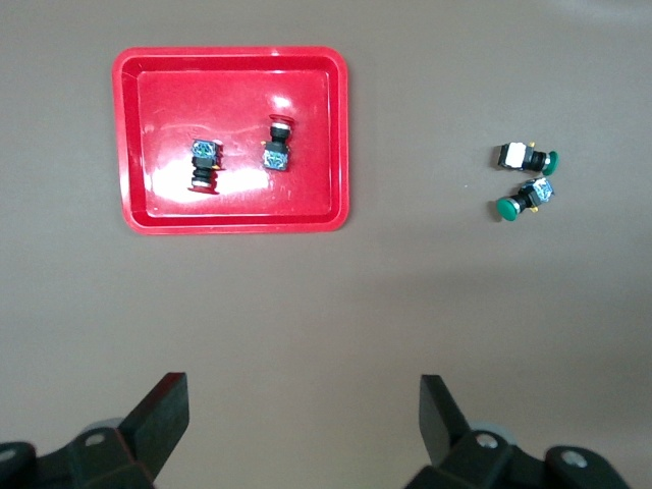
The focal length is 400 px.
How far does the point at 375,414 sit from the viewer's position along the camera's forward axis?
66.4 cm

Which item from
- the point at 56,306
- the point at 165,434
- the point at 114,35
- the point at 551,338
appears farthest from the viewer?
the point at 551,338

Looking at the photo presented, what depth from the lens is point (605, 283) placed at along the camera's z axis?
2.136 ft

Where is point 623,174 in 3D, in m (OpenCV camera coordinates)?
(0.474, -0.119, 0.629)

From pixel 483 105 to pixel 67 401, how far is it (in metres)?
0.816

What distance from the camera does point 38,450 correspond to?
646 mm

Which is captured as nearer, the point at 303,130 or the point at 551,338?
the point at 303,130

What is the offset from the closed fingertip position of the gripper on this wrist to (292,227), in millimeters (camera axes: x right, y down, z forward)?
(-44, -94, 427)

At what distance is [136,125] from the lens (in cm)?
58.3

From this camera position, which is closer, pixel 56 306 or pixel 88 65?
pixel 88 65

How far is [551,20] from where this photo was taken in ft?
1.949

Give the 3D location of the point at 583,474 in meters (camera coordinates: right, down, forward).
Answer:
(0.059, 0.053, 0.092)

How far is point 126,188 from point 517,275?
622 millimetres

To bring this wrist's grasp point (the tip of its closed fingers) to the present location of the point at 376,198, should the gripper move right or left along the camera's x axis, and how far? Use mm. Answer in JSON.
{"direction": "right", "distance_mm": 84}

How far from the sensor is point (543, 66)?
1.976 ft

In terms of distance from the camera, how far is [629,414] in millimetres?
683

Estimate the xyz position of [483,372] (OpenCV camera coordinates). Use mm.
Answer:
(260, 208, 662)

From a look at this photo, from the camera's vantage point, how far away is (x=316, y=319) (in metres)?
0.639

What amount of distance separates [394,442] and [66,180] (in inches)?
26.58

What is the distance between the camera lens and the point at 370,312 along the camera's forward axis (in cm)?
64.1

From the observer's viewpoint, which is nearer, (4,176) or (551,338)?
(4,176)

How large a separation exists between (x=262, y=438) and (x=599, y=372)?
58.6cm

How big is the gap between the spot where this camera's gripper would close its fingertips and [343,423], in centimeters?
55.2

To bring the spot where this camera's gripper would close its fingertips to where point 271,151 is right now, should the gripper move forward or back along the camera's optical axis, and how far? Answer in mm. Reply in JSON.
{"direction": "forward", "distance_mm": 408}

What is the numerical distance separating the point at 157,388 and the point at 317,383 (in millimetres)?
545

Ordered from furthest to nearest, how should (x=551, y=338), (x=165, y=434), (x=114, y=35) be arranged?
(x=551, y=338)
(x=114, y=35)
(x=165, y=434)

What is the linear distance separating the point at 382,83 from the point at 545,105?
25.8cm
